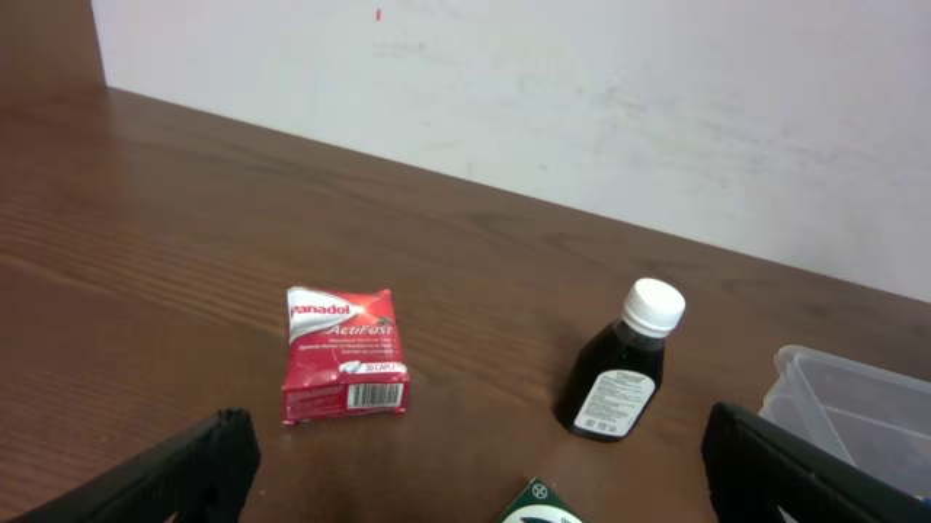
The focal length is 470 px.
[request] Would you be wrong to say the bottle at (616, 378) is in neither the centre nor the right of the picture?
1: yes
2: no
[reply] 1
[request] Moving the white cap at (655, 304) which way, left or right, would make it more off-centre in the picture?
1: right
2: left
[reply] 1
